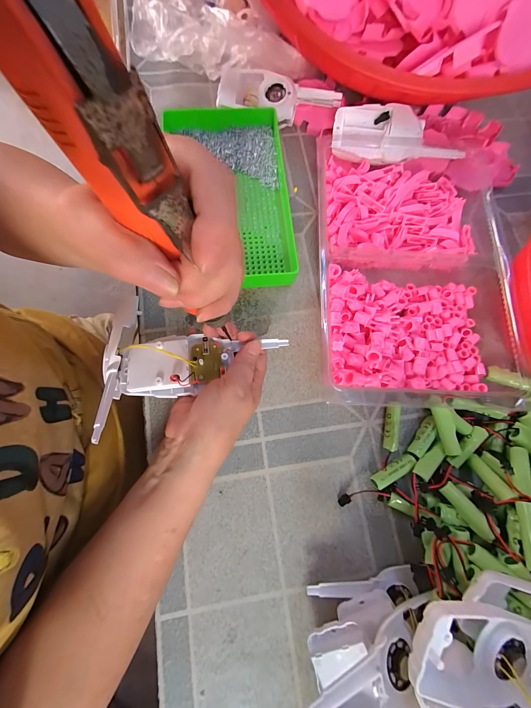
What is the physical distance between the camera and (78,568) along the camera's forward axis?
228mm

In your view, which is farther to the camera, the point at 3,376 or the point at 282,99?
the point at 282,99

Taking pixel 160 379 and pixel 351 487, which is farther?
pixel 351 487

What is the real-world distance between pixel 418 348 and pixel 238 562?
28.5 centimetres

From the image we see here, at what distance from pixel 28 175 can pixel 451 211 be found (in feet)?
1.48

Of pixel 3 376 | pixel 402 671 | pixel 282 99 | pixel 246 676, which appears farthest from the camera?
pixel 282 99

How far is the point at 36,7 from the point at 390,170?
0.39 m

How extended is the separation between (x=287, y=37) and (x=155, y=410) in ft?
1.60

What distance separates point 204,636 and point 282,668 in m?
0.07

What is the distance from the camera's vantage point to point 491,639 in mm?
195

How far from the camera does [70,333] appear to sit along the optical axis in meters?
0.34

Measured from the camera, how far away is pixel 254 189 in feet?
1.18

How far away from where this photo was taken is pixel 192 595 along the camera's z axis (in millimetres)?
260

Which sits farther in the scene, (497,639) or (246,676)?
(246,676)

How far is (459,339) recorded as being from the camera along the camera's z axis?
0.32 m

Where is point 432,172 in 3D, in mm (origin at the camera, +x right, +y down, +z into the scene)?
(226, -246, 371)

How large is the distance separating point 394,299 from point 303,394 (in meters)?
0.15

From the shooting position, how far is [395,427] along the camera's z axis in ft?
0.97

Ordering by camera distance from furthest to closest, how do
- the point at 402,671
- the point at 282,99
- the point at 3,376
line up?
the point at 282,99
the point at 402,671
the point at 3,376

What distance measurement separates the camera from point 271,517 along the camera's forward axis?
11.06 inches

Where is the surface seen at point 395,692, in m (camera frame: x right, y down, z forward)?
(0.095, 0.247, 0.207)

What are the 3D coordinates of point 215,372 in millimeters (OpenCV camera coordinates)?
(-51, 19, 277)

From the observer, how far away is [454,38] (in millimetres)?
305
